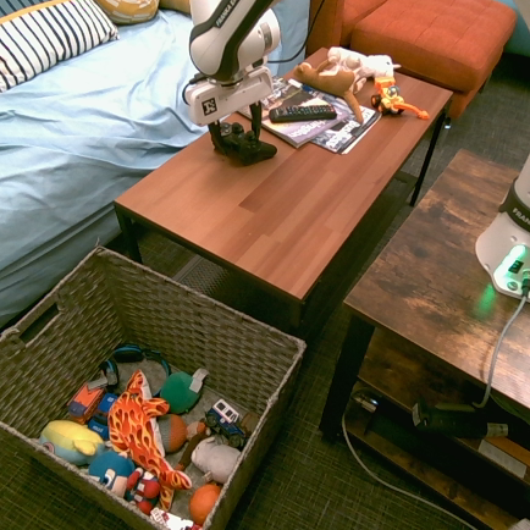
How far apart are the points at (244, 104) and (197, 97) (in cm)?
11.7
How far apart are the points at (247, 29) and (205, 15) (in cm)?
17.2
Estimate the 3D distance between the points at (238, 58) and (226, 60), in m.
0.02
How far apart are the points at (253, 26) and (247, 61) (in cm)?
9.9
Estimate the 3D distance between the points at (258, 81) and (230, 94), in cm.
7.2
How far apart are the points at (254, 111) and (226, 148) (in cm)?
10.3
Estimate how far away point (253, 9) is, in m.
0.71
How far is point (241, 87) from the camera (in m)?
1.01
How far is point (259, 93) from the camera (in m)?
1.04
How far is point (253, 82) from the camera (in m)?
1.02
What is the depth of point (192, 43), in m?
0.81
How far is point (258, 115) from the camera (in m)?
1.08
